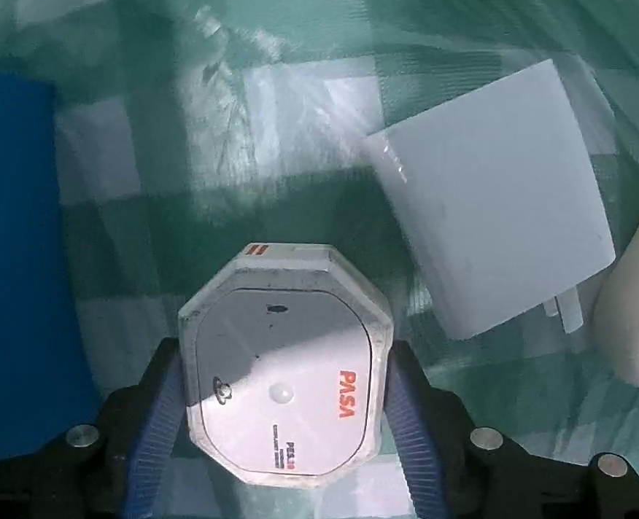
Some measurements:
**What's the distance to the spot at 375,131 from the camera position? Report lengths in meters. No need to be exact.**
It's 0.12 m away.

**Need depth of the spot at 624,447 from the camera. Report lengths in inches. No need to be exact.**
It's about 5 in away.

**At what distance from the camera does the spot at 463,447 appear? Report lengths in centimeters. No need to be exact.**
It's about 8 cm away.

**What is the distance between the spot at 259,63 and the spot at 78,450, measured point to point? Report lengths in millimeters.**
103 mm

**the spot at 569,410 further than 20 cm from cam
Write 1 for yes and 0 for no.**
0

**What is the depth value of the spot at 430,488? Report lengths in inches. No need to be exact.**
Its depth is about 3 in.

